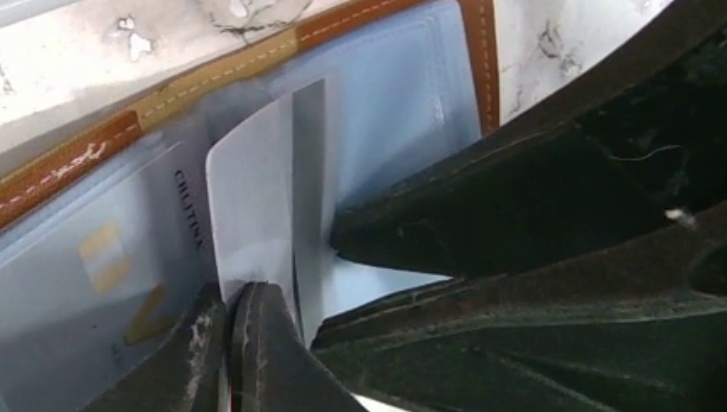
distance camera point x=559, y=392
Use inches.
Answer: around 5.6 in
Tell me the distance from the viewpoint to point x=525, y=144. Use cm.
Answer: around 15.6 cm
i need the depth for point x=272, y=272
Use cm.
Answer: around 15.1 cm
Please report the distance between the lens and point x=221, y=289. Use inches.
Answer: around 5.2 in
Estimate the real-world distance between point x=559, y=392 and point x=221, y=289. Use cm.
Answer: around 6.7 cm
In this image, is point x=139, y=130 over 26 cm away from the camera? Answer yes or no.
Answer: no
